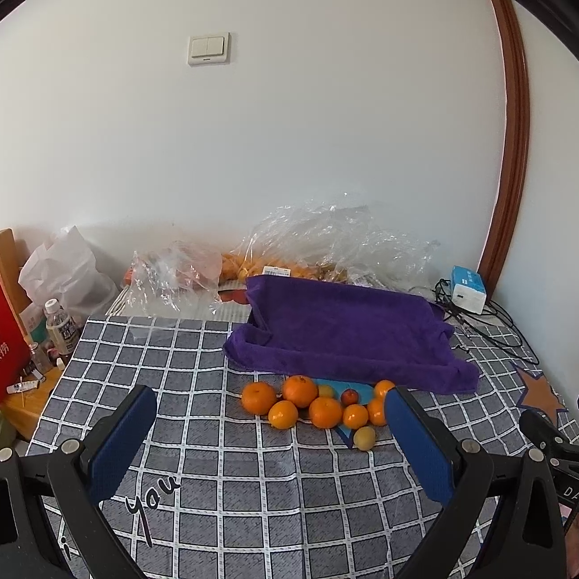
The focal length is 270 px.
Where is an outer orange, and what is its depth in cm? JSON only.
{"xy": [258, 397], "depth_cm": 30.2}
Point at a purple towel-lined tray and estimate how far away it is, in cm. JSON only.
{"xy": [347, 330], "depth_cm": 45.0}
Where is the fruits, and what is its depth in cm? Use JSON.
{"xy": [316, 408], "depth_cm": 29.5}
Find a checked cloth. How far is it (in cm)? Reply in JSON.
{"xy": [231, 490], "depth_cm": 22.3}
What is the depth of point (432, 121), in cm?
45.4
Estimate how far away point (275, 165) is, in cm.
53.2
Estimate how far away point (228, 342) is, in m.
0.38
